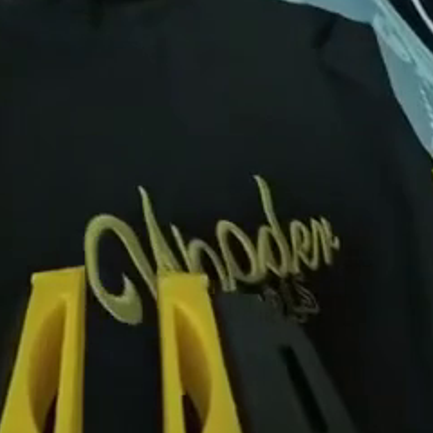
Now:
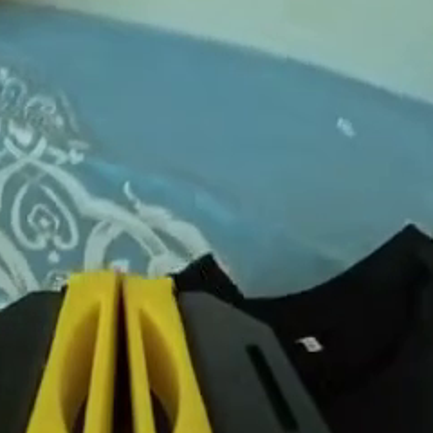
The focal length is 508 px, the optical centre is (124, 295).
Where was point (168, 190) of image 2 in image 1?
out of view
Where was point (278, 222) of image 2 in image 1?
out of view
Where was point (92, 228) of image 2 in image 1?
out of view
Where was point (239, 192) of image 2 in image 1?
out of view
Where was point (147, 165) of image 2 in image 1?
out of view
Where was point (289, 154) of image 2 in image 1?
out of view
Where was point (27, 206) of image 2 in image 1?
out of view
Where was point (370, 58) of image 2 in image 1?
out of view
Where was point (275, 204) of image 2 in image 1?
out of view
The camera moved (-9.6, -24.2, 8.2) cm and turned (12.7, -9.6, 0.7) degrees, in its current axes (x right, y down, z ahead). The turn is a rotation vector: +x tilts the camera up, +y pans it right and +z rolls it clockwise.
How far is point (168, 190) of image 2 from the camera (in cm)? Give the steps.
Match in image 1: out of view, so can't triangulate
Estimated depth ≈ 45.4 cm
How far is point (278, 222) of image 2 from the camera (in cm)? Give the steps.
Match in image 1: out of view, so can't triangulate
Estimated depth ≈ 47.9 cm
